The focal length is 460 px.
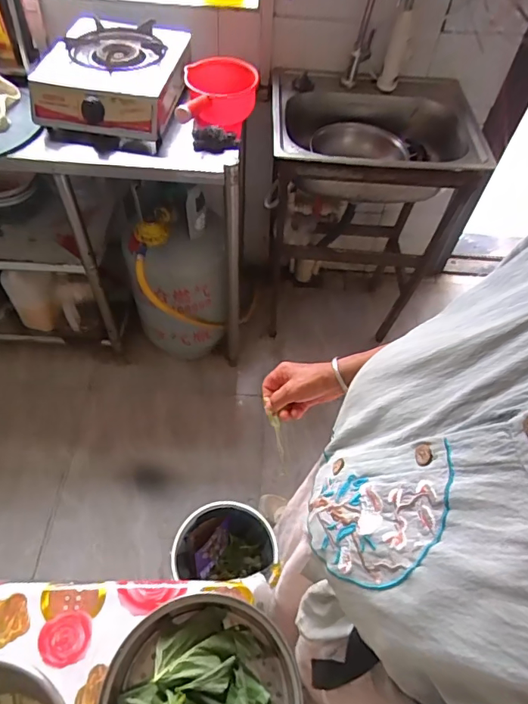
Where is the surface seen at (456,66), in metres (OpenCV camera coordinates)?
(0.572, -0.846, 1.373)

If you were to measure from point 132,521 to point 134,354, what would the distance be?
0.581 metres

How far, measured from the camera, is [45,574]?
1300 millimetres

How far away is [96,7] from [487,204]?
1.727m

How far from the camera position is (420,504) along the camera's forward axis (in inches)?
11.32

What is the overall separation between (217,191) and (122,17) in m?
0.515

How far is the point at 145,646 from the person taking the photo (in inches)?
28.75

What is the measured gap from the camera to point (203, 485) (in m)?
1.467

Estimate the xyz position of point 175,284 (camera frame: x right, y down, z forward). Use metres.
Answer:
(-0.250, -0.192, 1.311)

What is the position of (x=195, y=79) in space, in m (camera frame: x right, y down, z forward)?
(-0.164, -0.653, 1.110)

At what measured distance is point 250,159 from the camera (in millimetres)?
1675

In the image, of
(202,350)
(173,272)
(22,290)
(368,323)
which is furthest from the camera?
(368,323)

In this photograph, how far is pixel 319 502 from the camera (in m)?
0.363

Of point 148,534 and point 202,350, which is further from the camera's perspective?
point 202,350

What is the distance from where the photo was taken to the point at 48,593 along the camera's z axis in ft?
2.501

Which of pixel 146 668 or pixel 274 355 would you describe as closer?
pixel 146 668

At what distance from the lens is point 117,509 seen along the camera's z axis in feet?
4.635

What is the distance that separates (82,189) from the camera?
135.5 cm

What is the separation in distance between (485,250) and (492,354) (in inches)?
87.10

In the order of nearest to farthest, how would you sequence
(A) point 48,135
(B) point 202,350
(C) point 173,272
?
(A) point 48,135 → (C) point 173,272 → (B) point 202,350

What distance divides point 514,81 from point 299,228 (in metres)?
0.803

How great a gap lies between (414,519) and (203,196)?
1.110 metres
